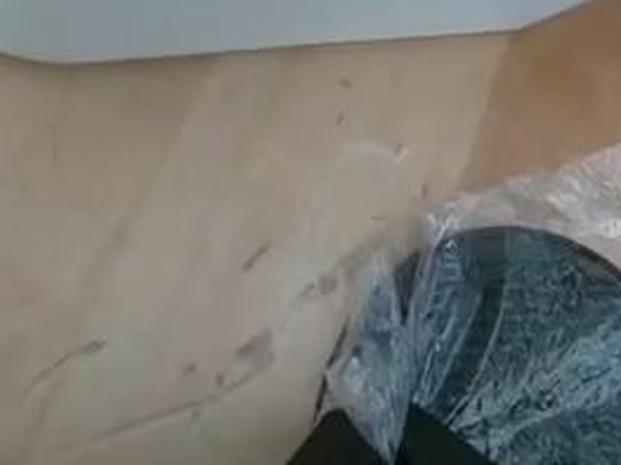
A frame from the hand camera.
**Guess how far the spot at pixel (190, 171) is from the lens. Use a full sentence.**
The distance from the camera to the spot at pixel (190, 171) is 10.7 cm.

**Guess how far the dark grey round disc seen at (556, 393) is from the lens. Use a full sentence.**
The distance from the camera to the dark grey round disc seen at (556, 393) is 12.4 cm.

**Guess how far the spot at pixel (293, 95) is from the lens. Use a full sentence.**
The distance from the camera to the spot at pixel (293, 95) is 11.7 cm.

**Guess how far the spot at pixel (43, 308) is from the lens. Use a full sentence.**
The distance from the camera to the spot at pixel (43, 308) is 9.4 cm.

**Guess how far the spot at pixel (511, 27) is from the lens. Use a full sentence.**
The distance from the camera to the spot at pixel (511, 27) is 13.4 cm.

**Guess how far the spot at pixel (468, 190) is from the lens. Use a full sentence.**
The distance from the camera to the spot at pixel (468, 190) is 12.9 cm.

